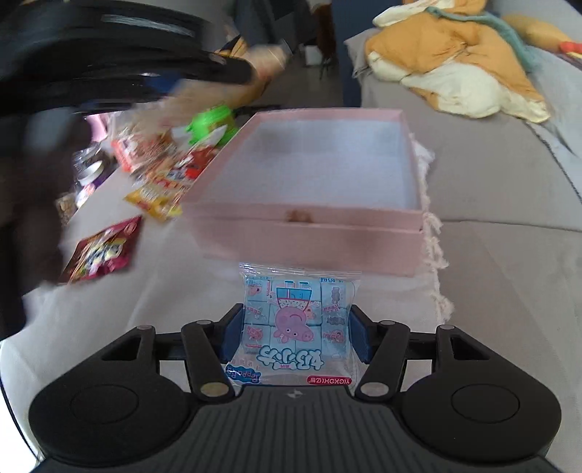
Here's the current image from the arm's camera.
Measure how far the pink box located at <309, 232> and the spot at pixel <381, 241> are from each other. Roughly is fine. 5cm.
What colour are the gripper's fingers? black
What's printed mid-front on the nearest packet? a pink cartoon pig
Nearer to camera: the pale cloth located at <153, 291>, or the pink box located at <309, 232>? The pink box.
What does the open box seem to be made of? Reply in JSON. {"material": "plastic"}
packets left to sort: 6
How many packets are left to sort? There are 6 packets left to sort.
